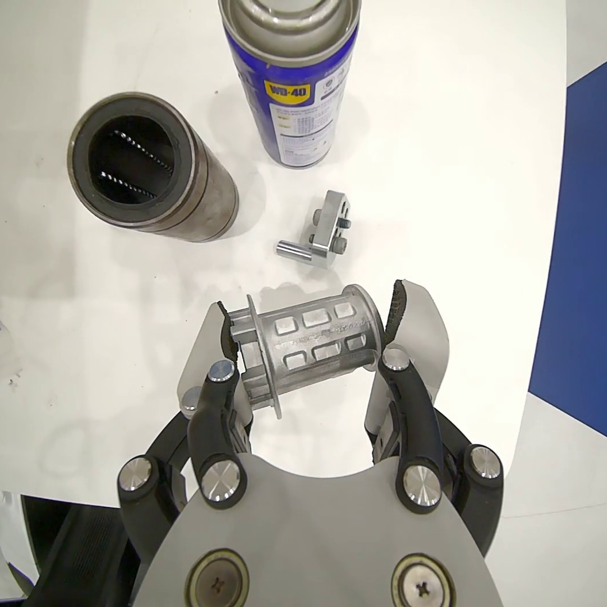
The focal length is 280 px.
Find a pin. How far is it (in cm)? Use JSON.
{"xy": [294, 250], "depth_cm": 16.3}
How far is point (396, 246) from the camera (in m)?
0.181
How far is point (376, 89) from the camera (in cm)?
16.8
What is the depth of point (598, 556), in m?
1.117
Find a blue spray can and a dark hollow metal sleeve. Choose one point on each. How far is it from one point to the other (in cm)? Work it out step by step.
Blue spray can: at (295, 81), depth: about 8.8 cm
Dark hollow metal sleeve: at (153, 172), depth: about 13.6 cm
Offset across the image: about 7.8 cm
Depth offset = 13.6 - 8.8 = 4.8 cm
Straight-line distance = sqrt(offset across the image^2 + depth offset^2) = sqrt(7.8^2 + 4.8^2) = 9.2 cm
